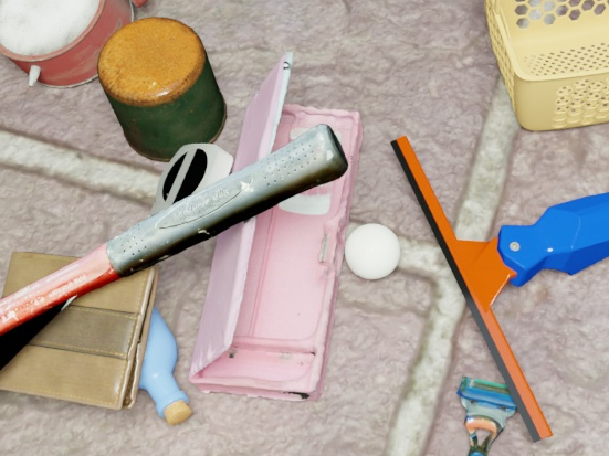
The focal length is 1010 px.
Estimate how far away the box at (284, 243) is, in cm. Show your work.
Edges: (291, 54), (223, 393)
True size: about 24.2 cm
Size in the image = sqrt((291 - 223)^2 + (393 - 54)^2) = 346 px
Distance from the camera = focal length * true size / size in the image = 1010 * 24.2 / 346 = 70.6 cm
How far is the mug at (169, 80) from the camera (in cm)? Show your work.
Edges: (134, 21), (186, 145)
True size: about 10.4 cm
Size in the image = sqrt((186 - 134)^2 + (145 - 21)^2) = 134 px
Distance from the camera = focal length * true size / size in the image = 1010 * 10.4 / 134 = 78.4 cm
